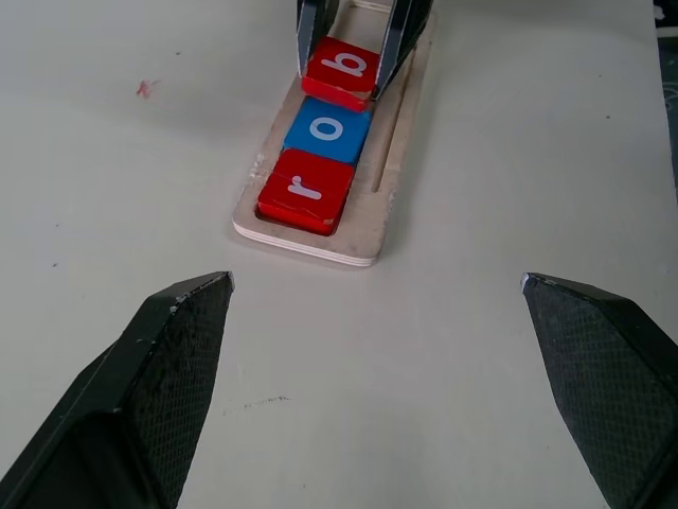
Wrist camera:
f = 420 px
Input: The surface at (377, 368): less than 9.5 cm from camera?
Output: Nope.
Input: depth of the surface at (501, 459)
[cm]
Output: About 13.2 cm.
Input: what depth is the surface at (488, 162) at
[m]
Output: About 0.191 m.
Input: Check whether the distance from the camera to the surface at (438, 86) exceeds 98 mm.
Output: Yep.
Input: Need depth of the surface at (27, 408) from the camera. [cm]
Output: About 12.5 cm.
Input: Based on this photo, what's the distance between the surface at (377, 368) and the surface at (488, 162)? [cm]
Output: About 10.9 cm.
